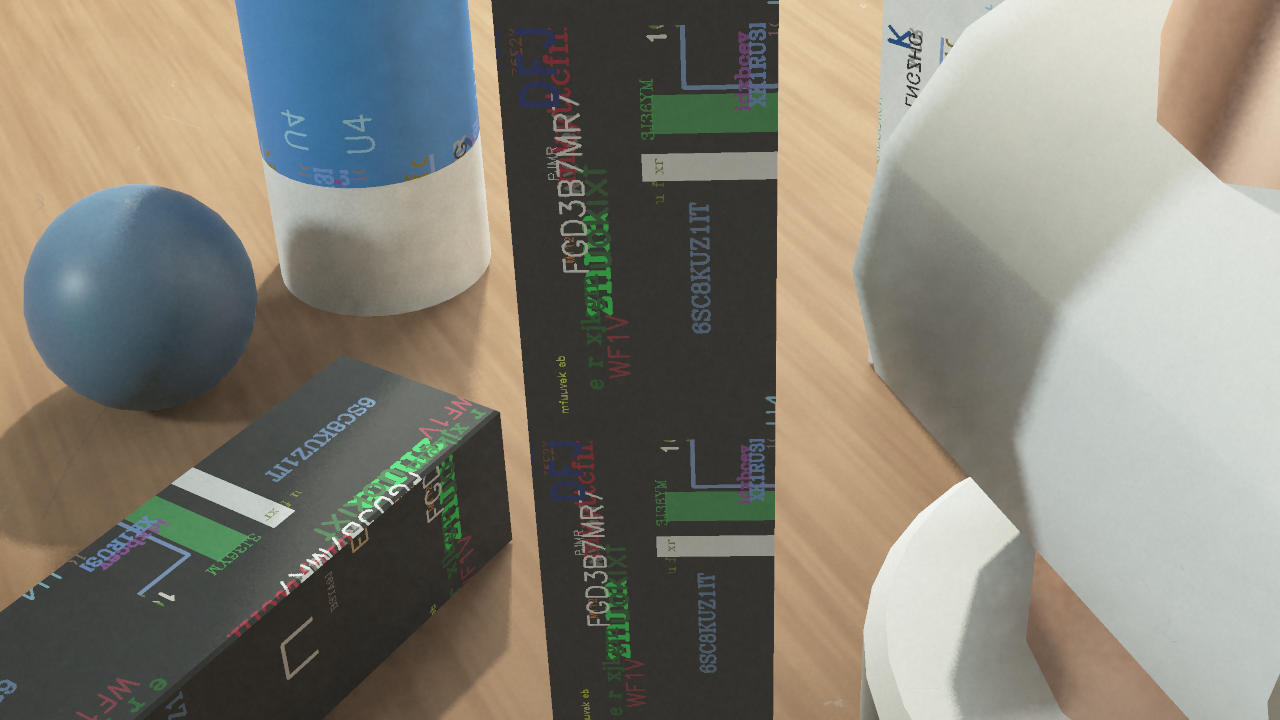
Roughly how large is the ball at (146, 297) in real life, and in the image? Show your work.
Actual span: about 5.5 cm
Opposite edges: (23, 297), (257, 297)
Span in the image = 257 - 23 = 234 px
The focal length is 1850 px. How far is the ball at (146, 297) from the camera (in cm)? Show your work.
Depth = focal length * actual span / span in the image = 1850 * 5.5 / 234 = 43.5 cm
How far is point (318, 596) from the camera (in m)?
0.36
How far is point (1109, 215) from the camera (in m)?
0.28
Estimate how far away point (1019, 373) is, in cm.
28.8
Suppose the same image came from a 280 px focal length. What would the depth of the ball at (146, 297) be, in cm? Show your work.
Depth = focal length * actual span / span in the image = 280 * 5.5 / 234 = 6.6 cm
